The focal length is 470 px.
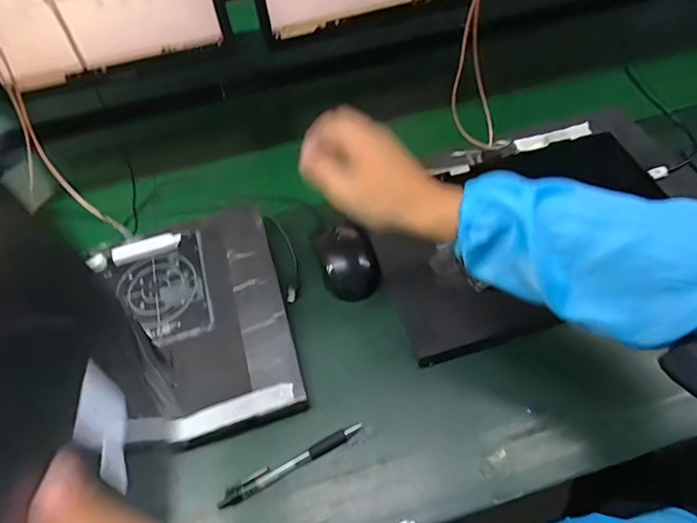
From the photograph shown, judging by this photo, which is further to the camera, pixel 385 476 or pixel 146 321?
pixel 146 321

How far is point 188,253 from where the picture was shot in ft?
1.773

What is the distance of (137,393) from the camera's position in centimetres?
44.0

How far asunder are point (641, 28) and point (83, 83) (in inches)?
40.44

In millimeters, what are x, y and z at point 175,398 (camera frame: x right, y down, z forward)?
(-163, 128, 440)

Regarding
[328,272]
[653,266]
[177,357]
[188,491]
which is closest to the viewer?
[653,266]

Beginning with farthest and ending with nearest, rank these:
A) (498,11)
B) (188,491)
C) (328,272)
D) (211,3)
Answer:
(498,11) > (211,3) > (328,272) > (188,491)

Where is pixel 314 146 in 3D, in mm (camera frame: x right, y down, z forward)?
(-31, -103, 420)

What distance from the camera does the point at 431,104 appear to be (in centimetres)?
88.0

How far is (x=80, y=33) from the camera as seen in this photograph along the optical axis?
664mm

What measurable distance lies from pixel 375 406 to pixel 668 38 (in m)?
0.875

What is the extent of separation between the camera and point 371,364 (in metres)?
0.480

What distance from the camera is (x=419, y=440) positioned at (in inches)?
17.21

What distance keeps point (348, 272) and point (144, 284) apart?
22.7cm

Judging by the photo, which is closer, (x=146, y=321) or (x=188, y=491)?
(x=188, y=491)

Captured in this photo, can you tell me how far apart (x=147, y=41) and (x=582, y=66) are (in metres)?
1.018

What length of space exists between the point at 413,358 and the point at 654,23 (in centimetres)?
84.8

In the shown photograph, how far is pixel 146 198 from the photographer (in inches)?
25.28

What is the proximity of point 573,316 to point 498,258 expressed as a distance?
7.3 cm

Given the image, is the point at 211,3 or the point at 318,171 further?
the point at 211,3

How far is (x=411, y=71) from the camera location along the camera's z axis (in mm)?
849

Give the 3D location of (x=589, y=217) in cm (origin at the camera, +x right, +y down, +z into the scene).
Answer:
(18.7, -3.4, 36.3)

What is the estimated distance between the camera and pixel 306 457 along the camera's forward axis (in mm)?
431
